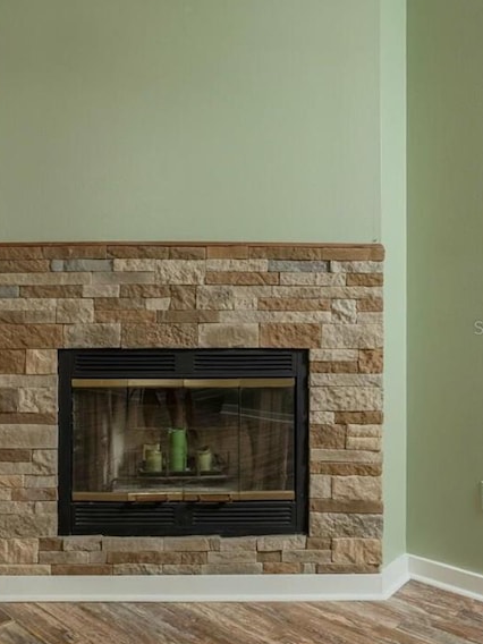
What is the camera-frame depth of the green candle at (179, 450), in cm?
243.0
